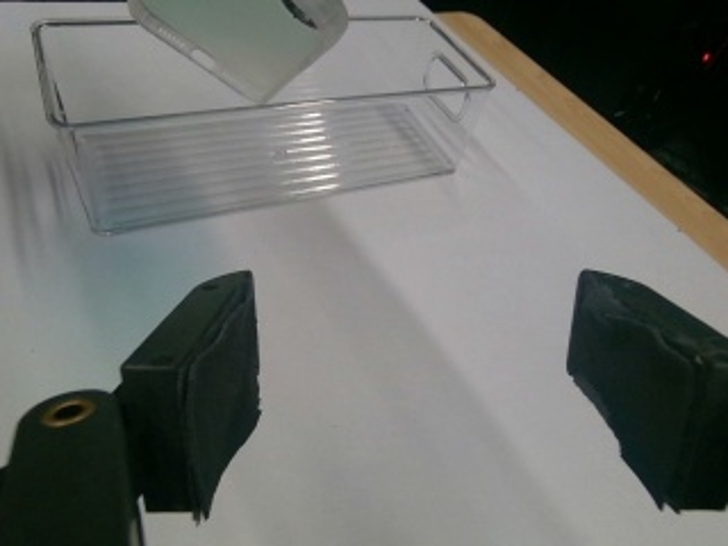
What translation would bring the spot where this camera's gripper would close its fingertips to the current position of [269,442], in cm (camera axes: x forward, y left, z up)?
(11.0, 5.2, -6.9)

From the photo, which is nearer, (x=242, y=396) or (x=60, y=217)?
(x=242, y=396)

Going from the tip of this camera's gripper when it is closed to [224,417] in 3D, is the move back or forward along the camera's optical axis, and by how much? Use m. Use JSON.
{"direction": "back", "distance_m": 0.035}

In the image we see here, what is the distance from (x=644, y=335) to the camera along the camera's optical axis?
0.249 feet

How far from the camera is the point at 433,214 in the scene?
1.109ft

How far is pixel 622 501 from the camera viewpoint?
23.4 centimetres

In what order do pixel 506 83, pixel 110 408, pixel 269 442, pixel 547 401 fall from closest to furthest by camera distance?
pixel 110 408 → pixel 269 442 → pixel 547 401 → pixel 506 83

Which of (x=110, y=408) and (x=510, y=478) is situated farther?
(x=510, y=478)

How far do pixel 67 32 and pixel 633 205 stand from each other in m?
0.47

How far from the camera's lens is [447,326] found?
0.28m

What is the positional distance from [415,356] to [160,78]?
0.29 meters

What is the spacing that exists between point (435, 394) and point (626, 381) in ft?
0.58

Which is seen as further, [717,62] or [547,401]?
[717,62]

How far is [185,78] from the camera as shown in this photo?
0.38 metres

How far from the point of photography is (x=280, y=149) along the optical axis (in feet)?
1.15

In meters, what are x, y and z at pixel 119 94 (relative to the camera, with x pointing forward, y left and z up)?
(0.355, 0.175, 0.128)

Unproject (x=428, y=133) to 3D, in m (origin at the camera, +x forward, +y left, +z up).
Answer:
(0.397, -0.052, 0.112)

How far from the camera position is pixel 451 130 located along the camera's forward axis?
1.331 feet

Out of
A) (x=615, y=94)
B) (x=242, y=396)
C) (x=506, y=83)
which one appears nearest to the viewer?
(x=242, y=396)

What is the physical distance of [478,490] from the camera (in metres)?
0.23

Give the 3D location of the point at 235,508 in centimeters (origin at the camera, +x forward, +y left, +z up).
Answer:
(20.3, 5.3, -9.7)

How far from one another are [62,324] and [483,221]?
258 mm

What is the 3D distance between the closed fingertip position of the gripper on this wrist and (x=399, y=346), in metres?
0.16

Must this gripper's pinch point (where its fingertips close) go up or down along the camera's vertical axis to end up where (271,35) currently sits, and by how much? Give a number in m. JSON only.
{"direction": "up", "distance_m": 0.115}

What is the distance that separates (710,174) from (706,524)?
1558 millimetres

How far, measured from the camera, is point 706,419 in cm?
6.6

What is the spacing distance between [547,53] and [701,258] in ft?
4.16
